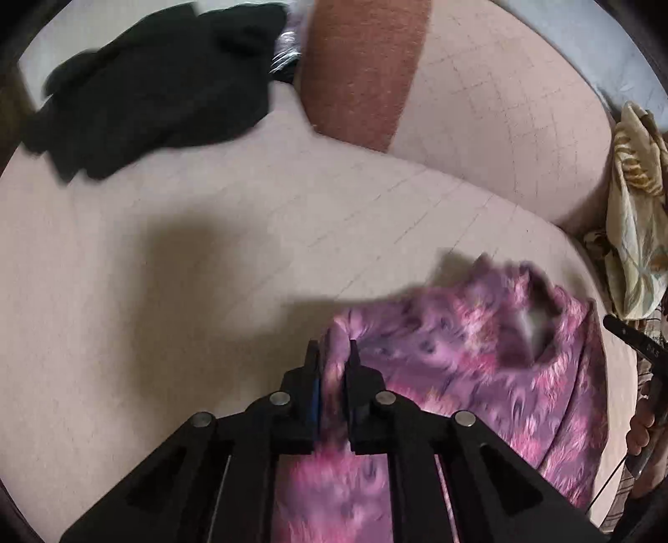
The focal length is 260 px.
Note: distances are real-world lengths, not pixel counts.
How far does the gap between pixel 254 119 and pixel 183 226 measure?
12.2cm

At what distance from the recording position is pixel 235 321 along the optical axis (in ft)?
0.460

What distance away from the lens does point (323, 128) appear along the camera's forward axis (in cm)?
22.4

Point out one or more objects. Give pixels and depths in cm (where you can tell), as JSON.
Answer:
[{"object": "pink quilted couch seat", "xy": [167, 293], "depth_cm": 13.5}, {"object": "cream floral cloth", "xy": [635, 217]}, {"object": "black garment", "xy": [159, 84]}]

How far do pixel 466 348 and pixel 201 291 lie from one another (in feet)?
0.533

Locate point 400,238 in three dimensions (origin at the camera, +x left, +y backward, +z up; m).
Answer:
(-0.053, -0.191, 0.032)

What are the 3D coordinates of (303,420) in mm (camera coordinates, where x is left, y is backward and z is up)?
(9, -70, -43)

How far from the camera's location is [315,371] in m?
0.092

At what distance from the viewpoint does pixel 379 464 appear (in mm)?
95

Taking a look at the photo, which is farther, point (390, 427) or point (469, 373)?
point (469, 373)

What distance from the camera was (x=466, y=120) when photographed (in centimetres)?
19.5

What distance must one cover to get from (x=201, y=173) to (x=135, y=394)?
16.4 centimetres

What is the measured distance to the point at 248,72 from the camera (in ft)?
0.531

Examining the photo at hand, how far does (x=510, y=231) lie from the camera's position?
23.0 centimetres

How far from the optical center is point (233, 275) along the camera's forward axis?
0.151 m

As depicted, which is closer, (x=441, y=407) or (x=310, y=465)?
(x=310, y=465)

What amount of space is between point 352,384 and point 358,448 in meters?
0.026

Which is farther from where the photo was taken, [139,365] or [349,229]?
[349,229]
